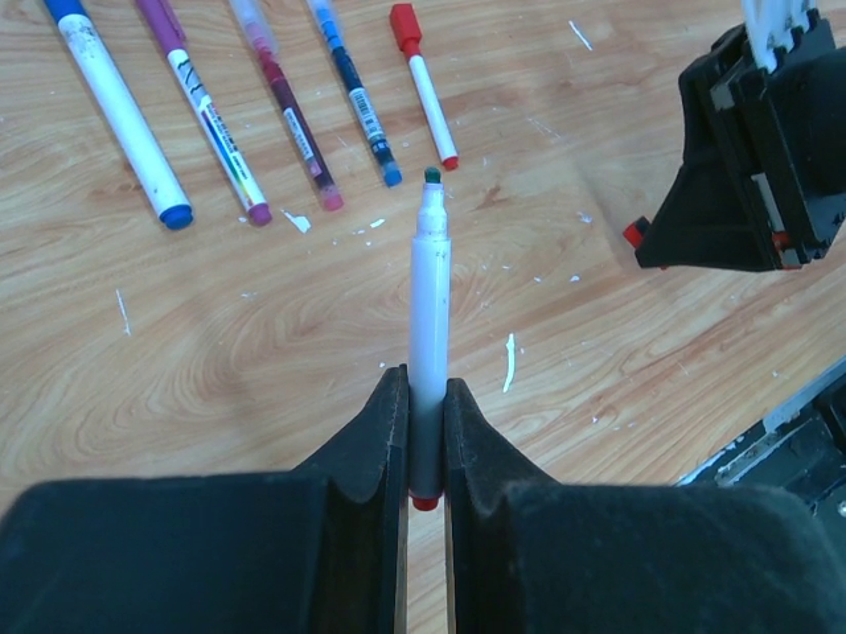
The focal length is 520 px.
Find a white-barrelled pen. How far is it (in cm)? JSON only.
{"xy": [430, 245], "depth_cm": 11.3}
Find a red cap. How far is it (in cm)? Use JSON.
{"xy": [403, 23], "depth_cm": 30.7}
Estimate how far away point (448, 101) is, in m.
0.319
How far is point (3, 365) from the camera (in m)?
0.216
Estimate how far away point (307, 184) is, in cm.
27.7
